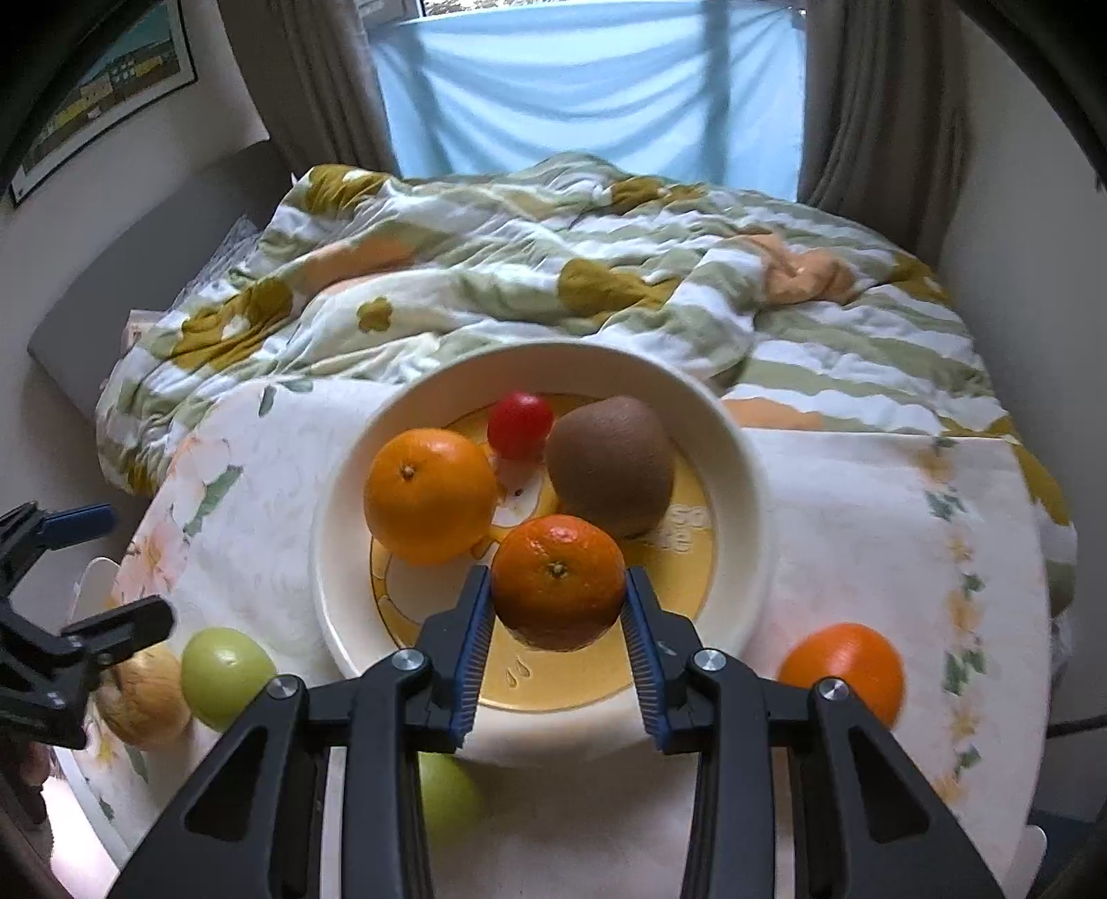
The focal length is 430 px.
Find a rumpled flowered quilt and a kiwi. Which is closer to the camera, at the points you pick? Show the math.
Rumpled flowered quilt: pixel (554, 277), depth ≈ 57.4 cm
Kiwi: pixel (613, 464), depth ≈ 16.4 cm
Compare the depths: 16.4 < 57.4
Closer to the camera: kiwi
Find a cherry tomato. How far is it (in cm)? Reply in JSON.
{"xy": [521, 426], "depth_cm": 20.2}
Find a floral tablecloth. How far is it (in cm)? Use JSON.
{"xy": [865, 526], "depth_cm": 17.6}
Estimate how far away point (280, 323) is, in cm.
72.7
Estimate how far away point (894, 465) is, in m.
0.198
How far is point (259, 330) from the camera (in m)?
0.721
